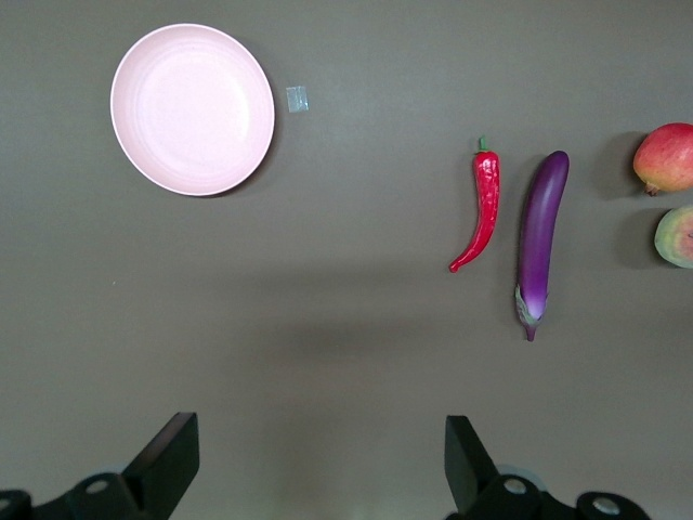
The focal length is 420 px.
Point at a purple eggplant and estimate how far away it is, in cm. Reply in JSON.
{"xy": [540, 232], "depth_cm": 52.5}
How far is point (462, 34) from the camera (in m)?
0.512
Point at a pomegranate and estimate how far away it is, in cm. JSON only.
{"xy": [667, 156], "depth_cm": 48.8}
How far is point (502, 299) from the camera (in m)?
0.581
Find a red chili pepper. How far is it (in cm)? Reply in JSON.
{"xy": [483, 207], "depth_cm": 53.8}
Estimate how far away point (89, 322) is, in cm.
58.8
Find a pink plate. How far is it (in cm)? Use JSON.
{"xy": [194, 107], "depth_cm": 51.9}
